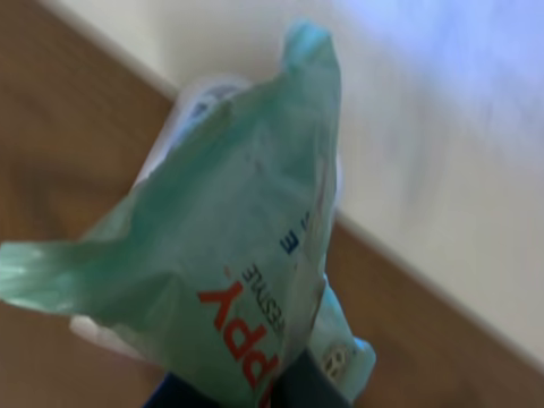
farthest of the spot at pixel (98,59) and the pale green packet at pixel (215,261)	the spot at pixel (98,59)
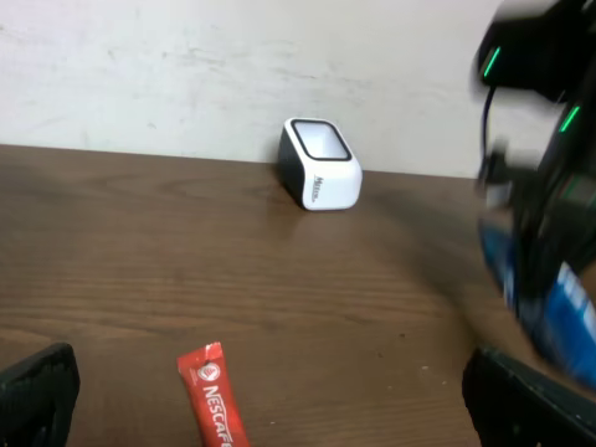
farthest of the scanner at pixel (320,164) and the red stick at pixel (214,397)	the scanner
